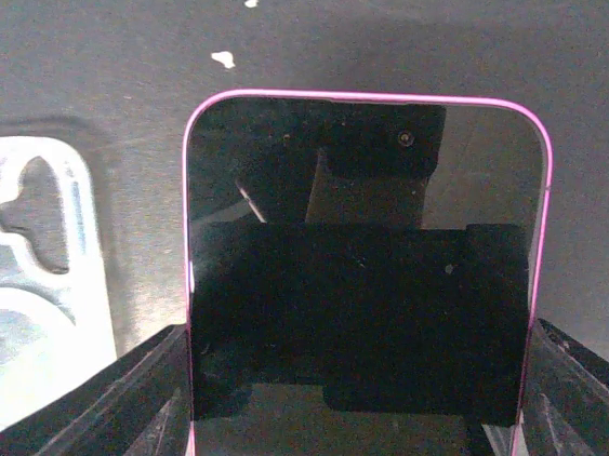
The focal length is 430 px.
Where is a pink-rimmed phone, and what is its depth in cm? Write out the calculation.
Position in the image: (366, 228)
Opposite edges: (187, 271), (539, 271)
Span in the image = 539 − 187 = 352 px
True span ≈ 7.2 cm
Distance from the camera = focal length × true span ÷ span in the image = 430 × 7.2 ÷ 352 = 8.8 cm
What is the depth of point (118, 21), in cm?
12.8
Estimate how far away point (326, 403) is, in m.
0.088
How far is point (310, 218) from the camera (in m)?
0.085
